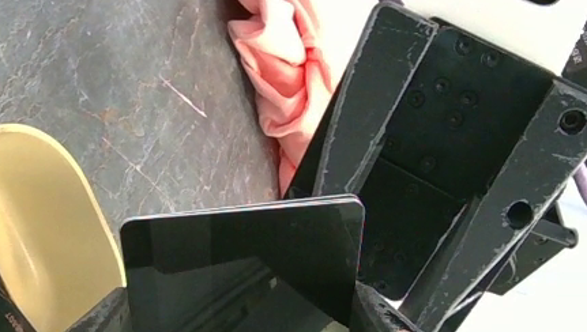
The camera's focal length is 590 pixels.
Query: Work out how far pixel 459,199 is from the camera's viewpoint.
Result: 211mm
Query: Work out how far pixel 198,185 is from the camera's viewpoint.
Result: 419mm
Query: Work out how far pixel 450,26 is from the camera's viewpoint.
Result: 210mm
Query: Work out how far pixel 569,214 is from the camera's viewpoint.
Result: 348mm
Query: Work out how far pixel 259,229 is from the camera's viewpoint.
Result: 127mm
